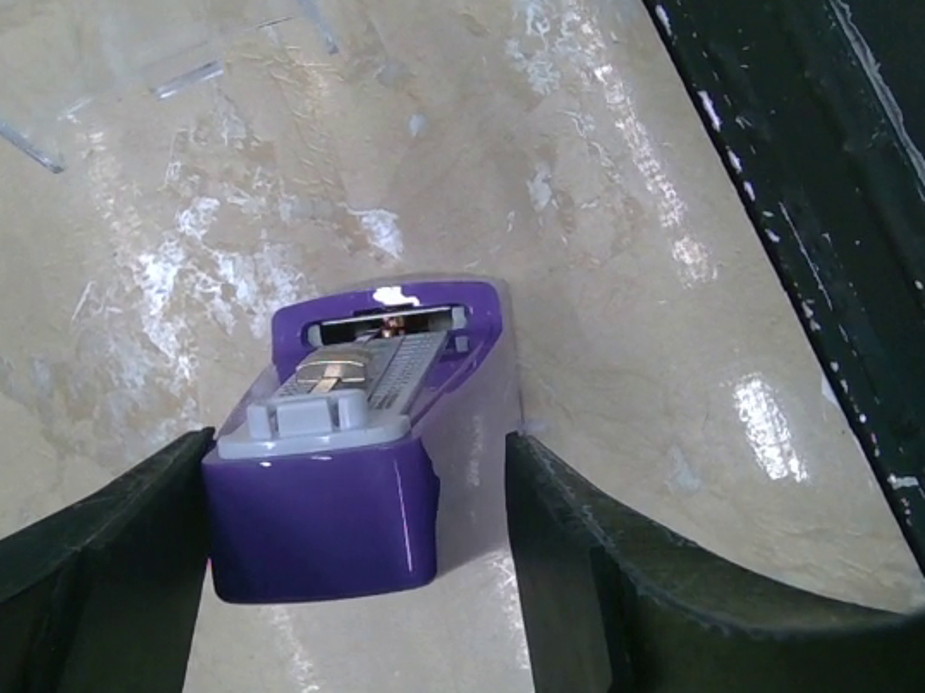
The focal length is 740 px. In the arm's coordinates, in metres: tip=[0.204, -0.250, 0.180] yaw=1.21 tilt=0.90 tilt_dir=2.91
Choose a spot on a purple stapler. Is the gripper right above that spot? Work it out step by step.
Purple stapler: pixel (355, 461)
Spot straight below the gripper: (360, 452)
Offset right in the picture: about 0.005 m
Offset up in the picture: about 0.001 m
Picture right, in the arm's axes = (cos(yaw), sin(yaw)) = (cos(1.21), sin(1.21)) = (0.353, 0.936)
Picture up, in the arm's axes = (-sin(yaw), cos(yaw)) = (-0.936, 0.353)
Move = offset right * picture right + offset up * picture up = 0.005 * (0.353, 0.936) + 0.001 * (-0.936, 0.353) = (0.001, 0.005) m
Goal = tip + move = (0.204, -0.250) + (0.001, 0.005) = (0.205, -0.245) m
Distance to move = sqrt(0.001^2 + 0.005^2) = 0.005 m
Lined up (within 0.02 m)? 0.005 < 0.02, so yes
